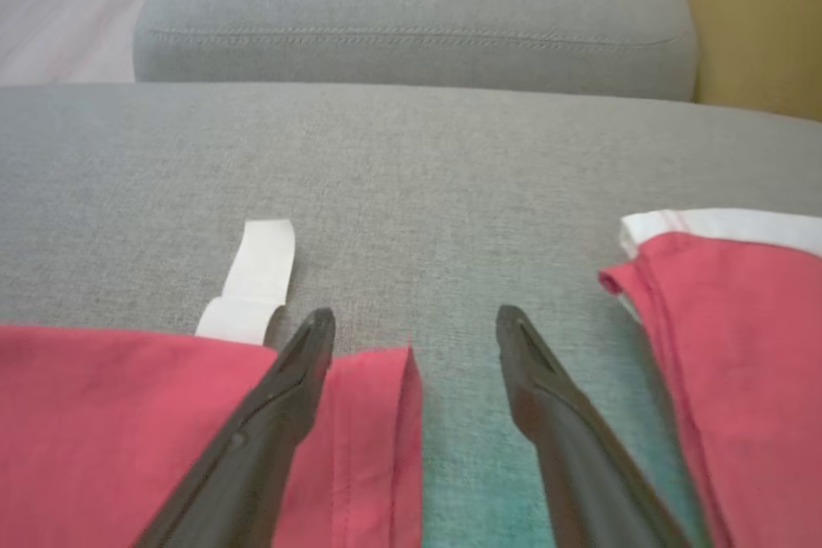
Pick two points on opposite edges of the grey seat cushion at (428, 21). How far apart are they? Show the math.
Actual size ~ 49.8 cm
Opposite edges: (142, 11), (693, 31)
Apparent size = sqrt((693 - 142)**2 + (31 - 11)**2) = 551 px
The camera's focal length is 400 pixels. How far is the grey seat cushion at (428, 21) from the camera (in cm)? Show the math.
Depth = focal length * actual size / apparent size = 400 * 49.8 / 551 = 36.2 cm
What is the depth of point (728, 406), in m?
0.102
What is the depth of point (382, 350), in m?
0.132
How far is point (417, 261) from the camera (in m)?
0.162
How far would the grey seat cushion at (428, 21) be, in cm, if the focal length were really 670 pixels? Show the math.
Depth = focal length * actual size / apparent size = 670 * 49.8 / 551 = 60.6 cm
